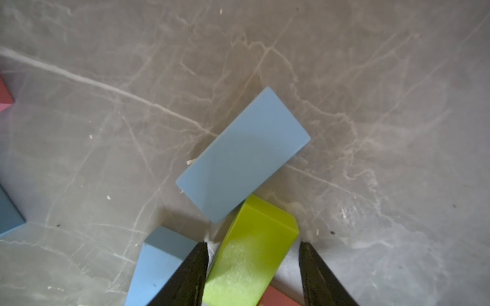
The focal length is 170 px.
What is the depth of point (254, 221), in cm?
8.1
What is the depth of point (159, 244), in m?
0.093
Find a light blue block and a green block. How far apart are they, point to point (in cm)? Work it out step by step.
Light blue block: at (264, 137), depth ≈ 7.7 cm
Green block: at (262, 233), depth ≈ 8.2 cm
Gap in the image plane ≈ 4.2 cm
Depth gap = 8.2 - 7.7 = 0.5 cm
Distance = sqrt(gap in the image plane^2 + depth gap^2) = sqrt(4.2^2 + 0.5^2) = 4.2 cm
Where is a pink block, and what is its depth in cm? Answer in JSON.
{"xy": [278, 295], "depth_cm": 10.2}
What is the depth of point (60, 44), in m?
0.091
